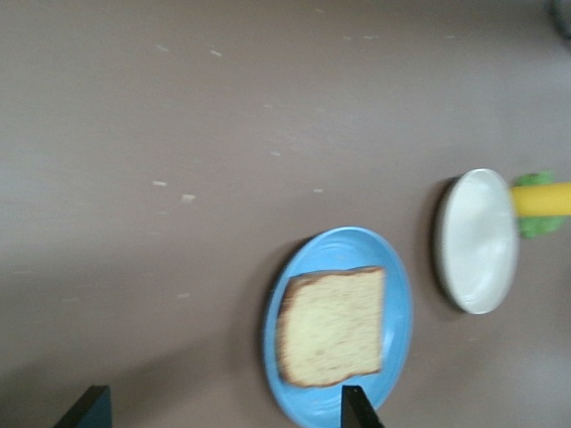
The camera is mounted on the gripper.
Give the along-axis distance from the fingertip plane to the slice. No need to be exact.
20 cm.

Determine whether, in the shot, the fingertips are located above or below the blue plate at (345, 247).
Below.

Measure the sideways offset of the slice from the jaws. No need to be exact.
Right 8 cm.

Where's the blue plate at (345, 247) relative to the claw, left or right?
Right.

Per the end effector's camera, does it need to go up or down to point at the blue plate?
Up.

